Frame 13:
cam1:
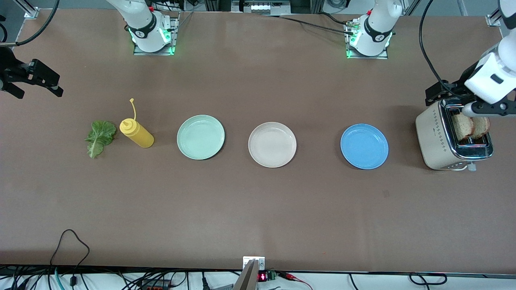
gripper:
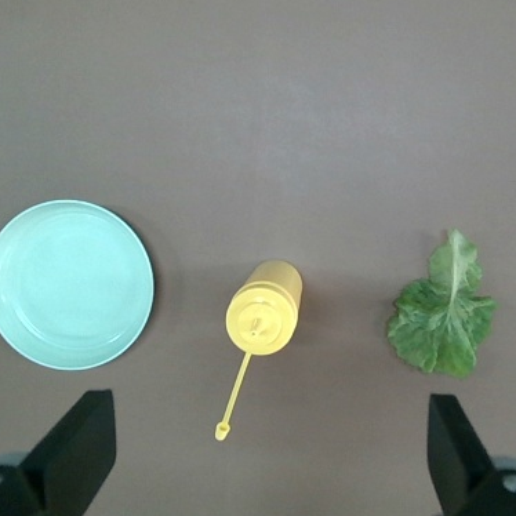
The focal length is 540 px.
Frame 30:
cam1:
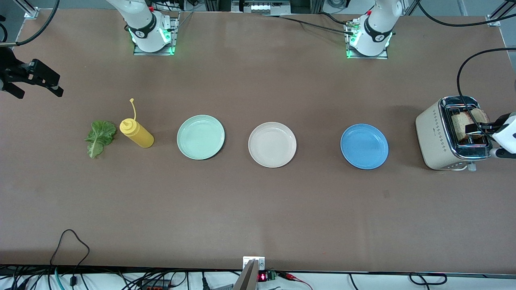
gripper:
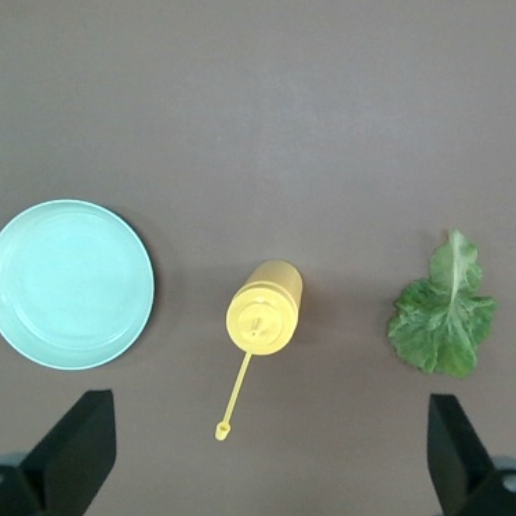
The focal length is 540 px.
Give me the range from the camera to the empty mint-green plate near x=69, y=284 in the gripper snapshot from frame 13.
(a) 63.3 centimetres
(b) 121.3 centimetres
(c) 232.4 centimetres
a
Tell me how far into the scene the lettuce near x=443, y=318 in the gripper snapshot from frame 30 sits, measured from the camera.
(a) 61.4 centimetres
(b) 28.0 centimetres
a
